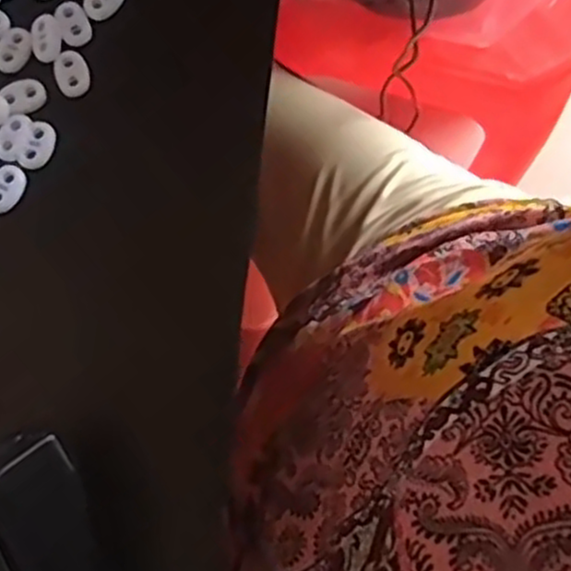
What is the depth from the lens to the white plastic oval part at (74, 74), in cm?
34.2
